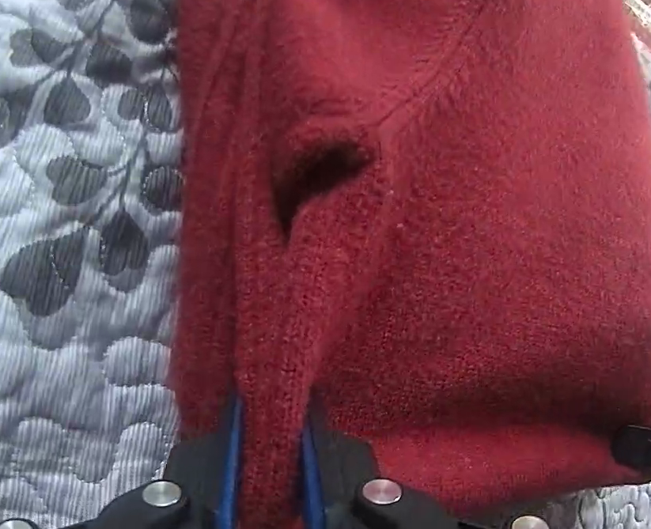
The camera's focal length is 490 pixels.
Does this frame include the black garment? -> no
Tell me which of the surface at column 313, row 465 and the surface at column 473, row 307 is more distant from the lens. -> The surface at column 473, row 307 is the more distant one.
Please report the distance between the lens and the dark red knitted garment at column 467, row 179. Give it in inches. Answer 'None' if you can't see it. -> Maybe 6.0 inches.
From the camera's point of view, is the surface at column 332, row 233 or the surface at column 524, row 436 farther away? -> The more distant is the surface at column 524, row 436.
